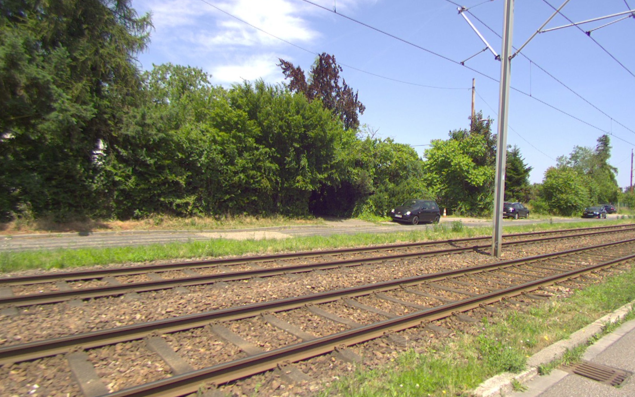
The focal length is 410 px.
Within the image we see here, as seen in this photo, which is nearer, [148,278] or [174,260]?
[148,278]

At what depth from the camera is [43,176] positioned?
46.6 ft

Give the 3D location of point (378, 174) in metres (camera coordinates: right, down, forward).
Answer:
(3.94, -1.47, 25.86)

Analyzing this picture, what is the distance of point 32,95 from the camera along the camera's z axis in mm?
12861

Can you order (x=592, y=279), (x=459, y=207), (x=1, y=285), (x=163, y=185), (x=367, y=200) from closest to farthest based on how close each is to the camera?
1. (x=1, y=285)
2. (x=592, y=279)
3. (x=163, y=185)
4. (x=367, y=200)
5. (x=459, y=207)

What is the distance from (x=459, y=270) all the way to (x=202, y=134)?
1373 cm

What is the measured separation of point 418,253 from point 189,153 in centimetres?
1134

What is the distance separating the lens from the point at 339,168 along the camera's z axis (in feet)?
76.0

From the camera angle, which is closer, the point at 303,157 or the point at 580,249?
the point at 580,249

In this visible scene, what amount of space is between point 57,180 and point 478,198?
28265mm

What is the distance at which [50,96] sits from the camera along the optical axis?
40.7 feet

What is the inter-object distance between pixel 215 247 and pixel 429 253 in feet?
18.6

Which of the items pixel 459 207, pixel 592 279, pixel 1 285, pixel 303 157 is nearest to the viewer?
pixel 1 285

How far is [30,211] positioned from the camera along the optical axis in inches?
561

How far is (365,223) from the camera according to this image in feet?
73.1

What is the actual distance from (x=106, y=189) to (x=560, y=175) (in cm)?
4613

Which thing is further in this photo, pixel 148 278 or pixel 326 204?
pixel 326 204

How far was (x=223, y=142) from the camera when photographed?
18416 millimetres

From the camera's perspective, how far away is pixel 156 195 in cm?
1672

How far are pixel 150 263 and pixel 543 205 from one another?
156 ft

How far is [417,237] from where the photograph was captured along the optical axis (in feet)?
47.5

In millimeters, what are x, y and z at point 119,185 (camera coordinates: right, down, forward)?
(-7548, -460, 15679)

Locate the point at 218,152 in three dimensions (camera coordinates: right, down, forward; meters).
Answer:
(-4.33, -1.95, 18.04)
